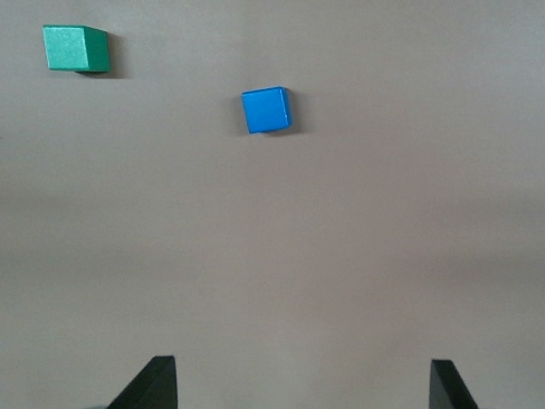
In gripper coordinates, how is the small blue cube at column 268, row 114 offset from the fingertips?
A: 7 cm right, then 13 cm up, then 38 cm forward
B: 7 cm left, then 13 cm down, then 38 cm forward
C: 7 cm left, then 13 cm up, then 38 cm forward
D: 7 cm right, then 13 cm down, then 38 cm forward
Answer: C
